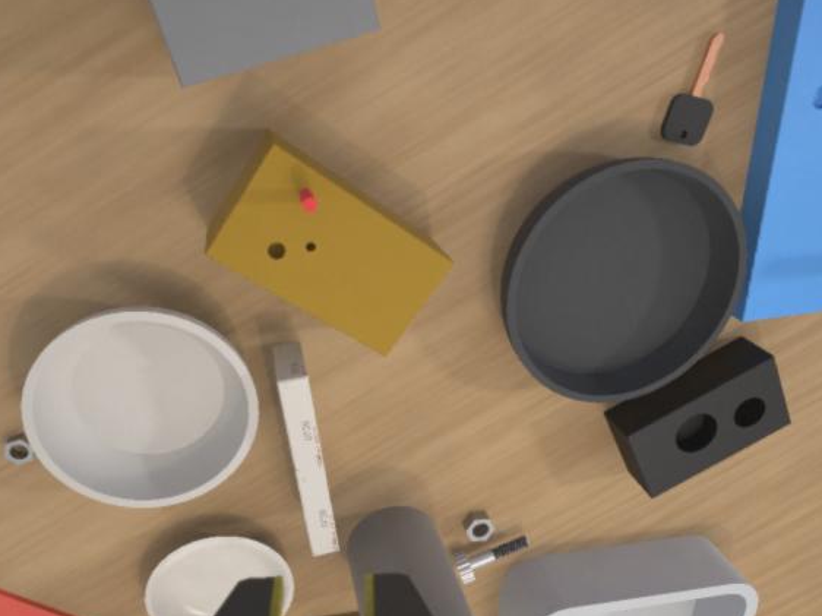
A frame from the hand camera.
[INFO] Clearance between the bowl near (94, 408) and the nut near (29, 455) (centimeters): 1.7 centimetres
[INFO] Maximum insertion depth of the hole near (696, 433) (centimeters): 1.3 centimetres
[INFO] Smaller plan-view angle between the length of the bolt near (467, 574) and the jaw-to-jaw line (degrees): 18°
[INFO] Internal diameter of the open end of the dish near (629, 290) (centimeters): 12.1 centimetres
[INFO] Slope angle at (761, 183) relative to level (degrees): 89°
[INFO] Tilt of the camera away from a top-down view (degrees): 26°
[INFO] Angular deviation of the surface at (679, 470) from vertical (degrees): 90°
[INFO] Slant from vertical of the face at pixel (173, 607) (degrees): 51°
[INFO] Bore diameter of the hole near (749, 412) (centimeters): 2.0 centimetres
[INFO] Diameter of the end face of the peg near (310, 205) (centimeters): 0.6 centimetres
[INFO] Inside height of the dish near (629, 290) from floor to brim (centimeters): 1.9 centimetres
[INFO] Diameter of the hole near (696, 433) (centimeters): 2.6 centimetres
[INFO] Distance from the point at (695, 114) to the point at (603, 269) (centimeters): 8.6 centimetres
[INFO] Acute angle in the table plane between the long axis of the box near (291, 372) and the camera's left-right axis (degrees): 84°
